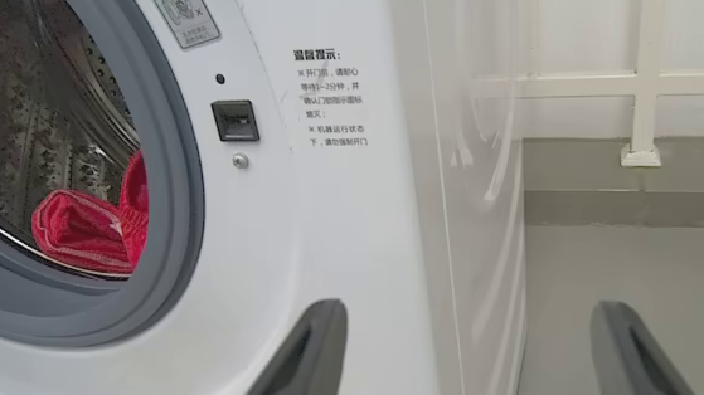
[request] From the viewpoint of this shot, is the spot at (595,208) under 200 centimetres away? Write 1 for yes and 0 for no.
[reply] 1
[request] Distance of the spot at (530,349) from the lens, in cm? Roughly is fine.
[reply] The camera is 86 centimetres from the spot at (530,349).
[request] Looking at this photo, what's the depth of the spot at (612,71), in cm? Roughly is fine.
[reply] 124 centimetres, roughly.
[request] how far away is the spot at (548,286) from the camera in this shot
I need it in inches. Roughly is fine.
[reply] That's 39 inches.
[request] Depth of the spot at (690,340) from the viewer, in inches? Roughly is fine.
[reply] Looks like 32 inches.
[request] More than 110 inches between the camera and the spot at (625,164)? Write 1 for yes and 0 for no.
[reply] 0
